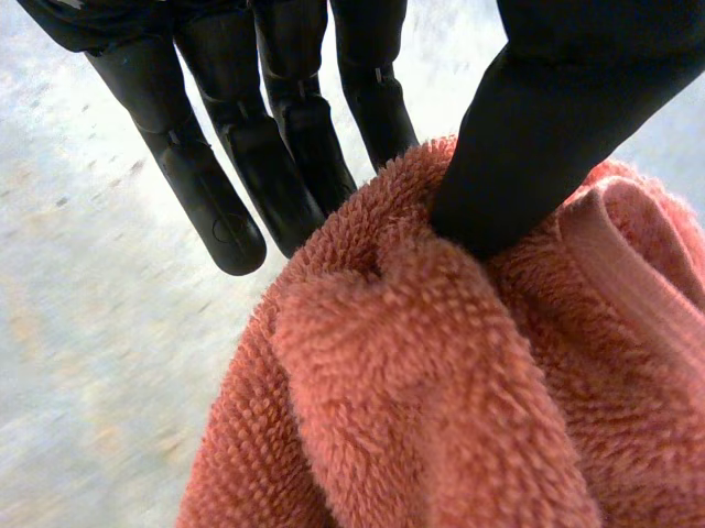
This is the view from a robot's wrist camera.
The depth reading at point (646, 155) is 945 millimeters.
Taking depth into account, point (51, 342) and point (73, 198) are 190 millimeters apart.
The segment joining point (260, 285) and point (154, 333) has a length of 141 millimeters.
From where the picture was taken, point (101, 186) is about 571 millimeters away.
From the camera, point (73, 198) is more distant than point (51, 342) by 74 millimeters.
